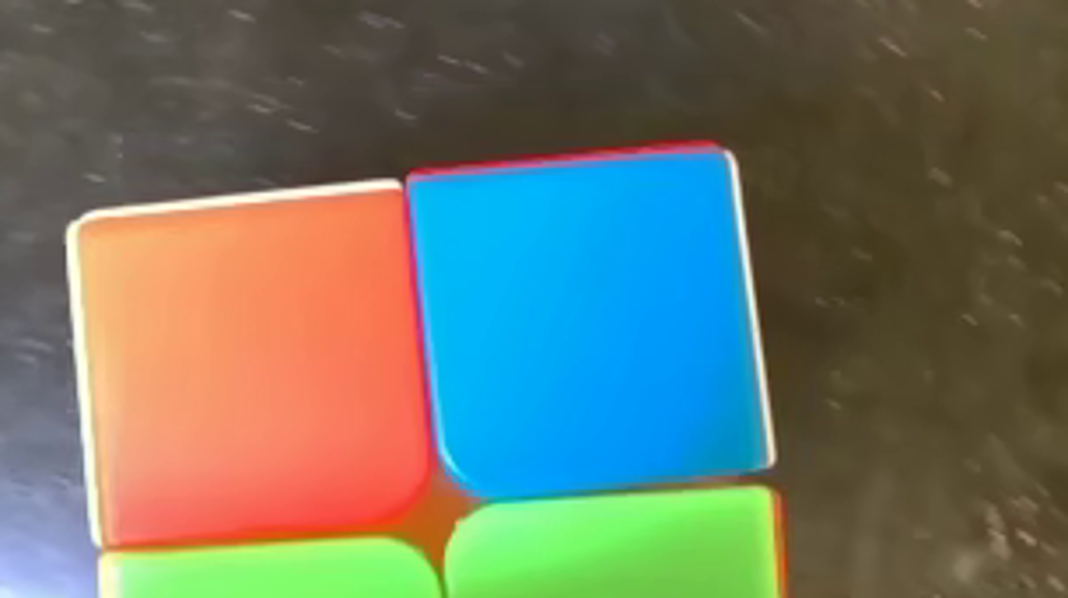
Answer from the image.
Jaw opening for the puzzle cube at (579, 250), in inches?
About 0.9 inches
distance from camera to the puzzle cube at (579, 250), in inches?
About 3.3 inches
